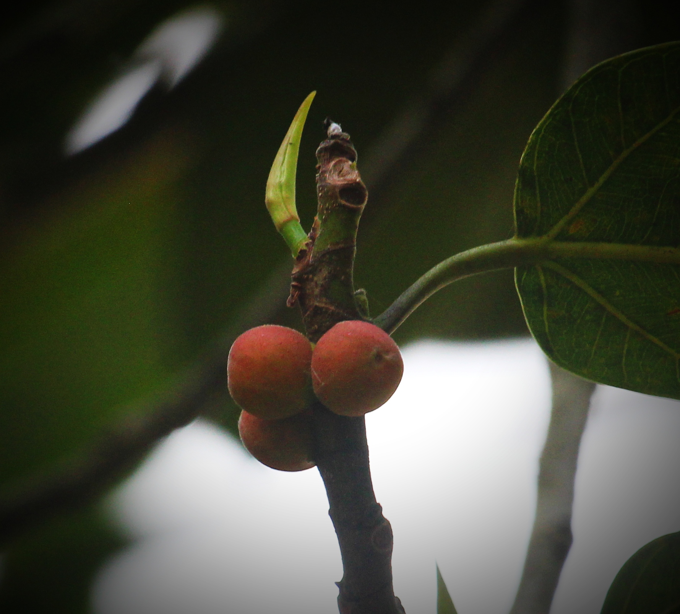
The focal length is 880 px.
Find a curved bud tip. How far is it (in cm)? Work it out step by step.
Location: (286, 182)
Endpoints: (293, 256), (309, 94)
Span in pixels = √((309 - 293)² + (256 - 94)²) = 163 px
True span ≈ 2.8 cm
Distance from the camera = focal length · true span / span in pixels = 880 · 2.8 / 163 = 15.1 cm
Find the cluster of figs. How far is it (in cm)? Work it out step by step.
Location: (304, 377)
Endpoints: (239, 418), (396, 344)
Span in pixels = √((396 - 239)² + (418 - 344)²) = 174 px
True span ≈ 2.6 cm
Distance from the camera = focal length · true span / span in pixels = 880 · 2.6 / 174 = 13.1 cm
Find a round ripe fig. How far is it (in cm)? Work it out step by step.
Location: (356, 367)
Endpoints: (336, 413), (374, 324)
Span in pixels = √((374 - 336)² + (413 - 324)²) = 97 px
True span ≈ 1.4 cm
Distance from the camera = focal length · true span / span in pixels = 880 · 1.4 / 97 = 12.7 cm
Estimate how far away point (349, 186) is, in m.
0.138
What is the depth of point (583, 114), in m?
0.153
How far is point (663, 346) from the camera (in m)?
0.161
